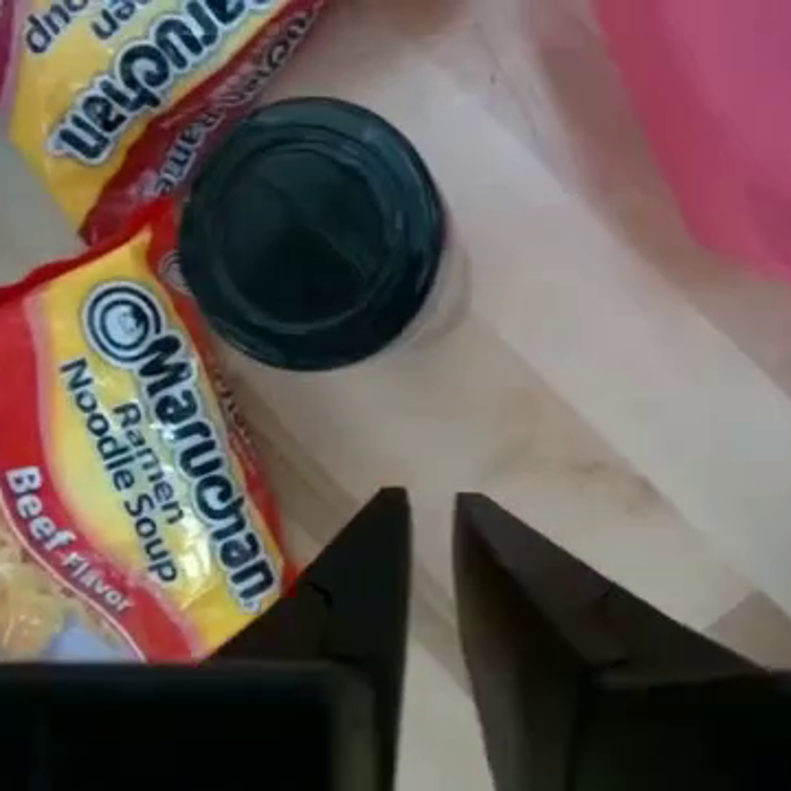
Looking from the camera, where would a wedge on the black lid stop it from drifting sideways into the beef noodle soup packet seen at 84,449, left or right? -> left
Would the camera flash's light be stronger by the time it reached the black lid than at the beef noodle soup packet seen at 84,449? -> yes
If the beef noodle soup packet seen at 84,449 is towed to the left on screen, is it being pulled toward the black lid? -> no
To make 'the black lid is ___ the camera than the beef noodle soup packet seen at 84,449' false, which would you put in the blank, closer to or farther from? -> farther from
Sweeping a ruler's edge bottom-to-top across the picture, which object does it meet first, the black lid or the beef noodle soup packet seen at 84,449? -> the beef noodle soup packet
